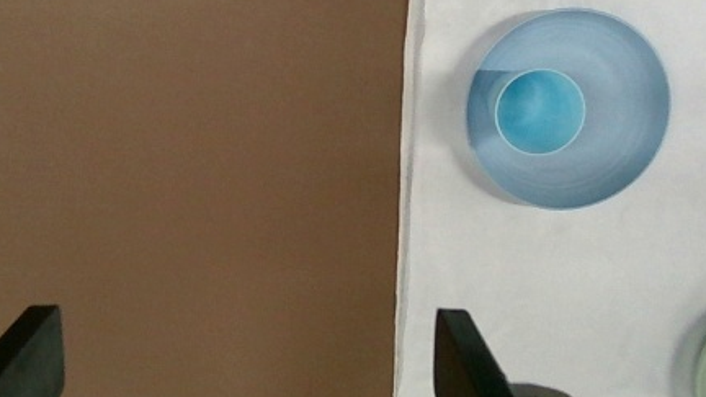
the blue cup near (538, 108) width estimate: 9.0 centimetres.
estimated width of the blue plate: 19.6 centimetres.
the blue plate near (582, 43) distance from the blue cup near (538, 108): 7.6 centimetres.
